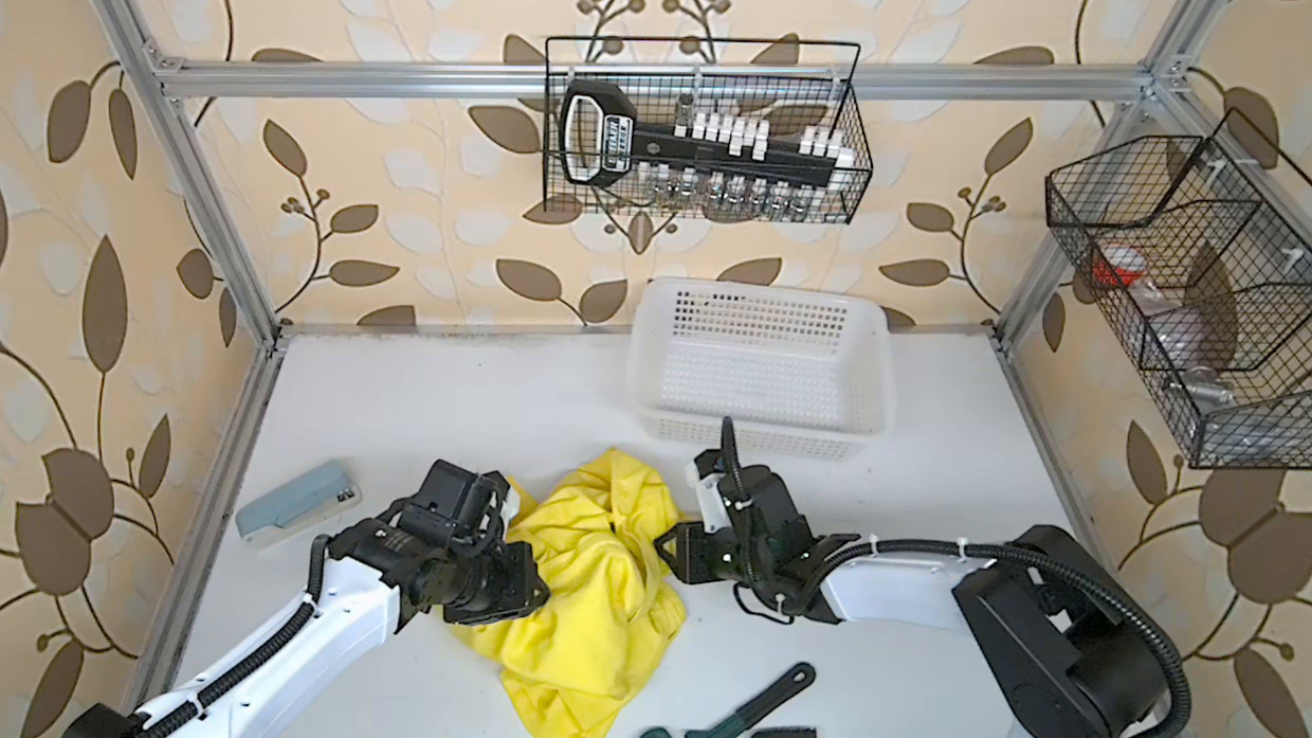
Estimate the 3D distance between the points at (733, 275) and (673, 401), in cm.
21.8
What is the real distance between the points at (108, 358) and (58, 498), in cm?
17.5
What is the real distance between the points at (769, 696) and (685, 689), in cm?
9.3
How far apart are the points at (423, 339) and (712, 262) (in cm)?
46.4
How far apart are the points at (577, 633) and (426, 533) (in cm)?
21.2
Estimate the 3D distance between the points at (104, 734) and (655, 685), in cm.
58.6
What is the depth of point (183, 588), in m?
1.006
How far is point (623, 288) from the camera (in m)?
1.202
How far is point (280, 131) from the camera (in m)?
1.008
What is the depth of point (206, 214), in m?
1.071
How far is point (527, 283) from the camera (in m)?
1.198
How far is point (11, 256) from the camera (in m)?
0.728
